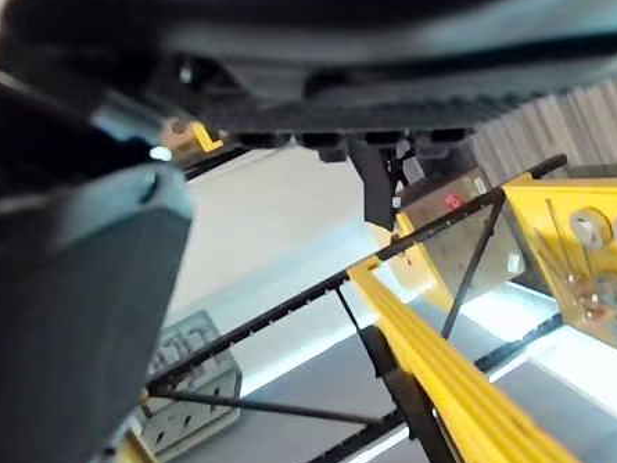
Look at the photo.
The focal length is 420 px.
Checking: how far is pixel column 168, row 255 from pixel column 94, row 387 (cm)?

2.3

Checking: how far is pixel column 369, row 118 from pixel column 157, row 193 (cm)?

3.7

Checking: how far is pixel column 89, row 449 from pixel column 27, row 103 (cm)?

5.4

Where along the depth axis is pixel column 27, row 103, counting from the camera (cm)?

5.0

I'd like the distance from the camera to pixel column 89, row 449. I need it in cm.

6.8

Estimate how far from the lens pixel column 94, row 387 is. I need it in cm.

6.5

